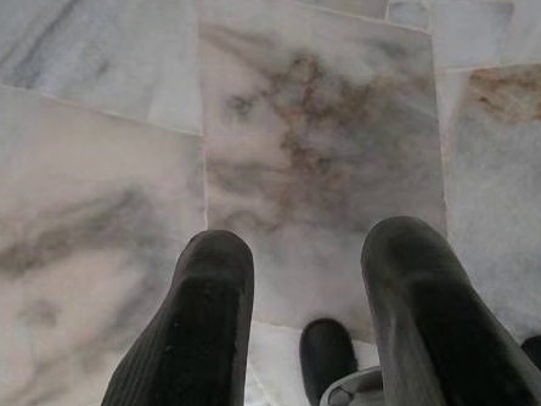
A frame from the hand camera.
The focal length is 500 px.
**Camera-to-surface at (330,182) range? Measure in centimetres.**
around 66.3 centimeters

**Range to the surface at (192,179)? Measure in centimetres.**
around 67.3 centimeters

**The surface at (49,37) — depth? Measure in centimetres.**
around 71.0 centimeters

**What depth does the camera see the surface at (311,295) at? Measure in centimetres.**
around 64.6 centimeters

**How far away does the surface at (153,97) sit from the point where this was shot? Measure in centimetres.**
around 68.9 centimeters

**Estimate how far from the lens the surface at (84,56) is. Measure in centimetres.**
around 70.3 centimeters

**I'd like the distance from the camera to the surface at (182,103). Measure in centimetres.**
around 68.6 centimeters

